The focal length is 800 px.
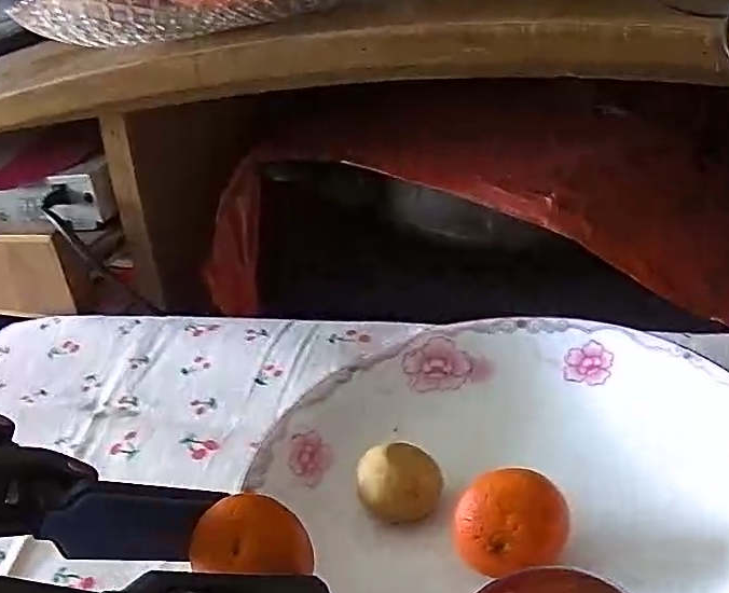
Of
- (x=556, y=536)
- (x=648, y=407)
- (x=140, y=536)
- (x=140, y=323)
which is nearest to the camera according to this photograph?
(x=140, y=536)

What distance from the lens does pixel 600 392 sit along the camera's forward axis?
0.967 feet

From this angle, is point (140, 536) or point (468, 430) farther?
point (468, 430)

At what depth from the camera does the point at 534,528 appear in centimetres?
22.2

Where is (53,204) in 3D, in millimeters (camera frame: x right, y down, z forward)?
(-195, -65, 473)

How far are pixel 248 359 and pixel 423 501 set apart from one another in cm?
13.6

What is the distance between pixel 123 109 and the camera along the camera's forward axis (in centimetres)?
42.4

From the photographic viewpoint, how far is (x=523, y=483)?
0.754 ft

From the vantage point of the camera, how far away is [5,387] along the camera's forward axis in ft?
1.275

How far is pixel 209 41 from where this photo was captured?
370mm

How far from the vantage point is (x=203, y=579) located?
0.497ft

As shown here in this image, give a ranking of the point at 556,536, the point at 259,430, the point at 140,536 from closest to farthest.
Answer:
the point at 140,536 → the point at 556,536 → the point at 259,430

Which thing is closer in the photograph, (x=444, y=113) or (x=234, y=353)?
(x=234, y=353)

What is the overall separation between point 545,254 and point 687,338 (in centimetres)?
12.8

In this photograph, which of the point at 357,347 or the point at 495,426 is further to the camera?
the point at 357,347

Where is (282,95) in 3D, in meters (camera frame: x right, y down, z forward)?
(-0.059, -0.135, 0.524)

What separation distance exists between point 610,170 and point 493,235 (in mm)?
80

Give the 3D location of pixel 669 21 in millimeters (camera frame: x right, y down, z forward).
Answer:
(115, -118, 299)

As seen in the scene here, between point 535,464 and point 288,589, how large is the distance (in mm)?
136

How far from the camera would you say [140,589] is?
137 millimetres

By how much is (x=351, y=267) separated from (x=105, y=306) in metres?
0.148

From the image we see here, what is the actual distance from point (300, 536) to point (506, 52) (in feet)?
0.711

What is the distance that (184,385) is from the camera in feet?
1.181
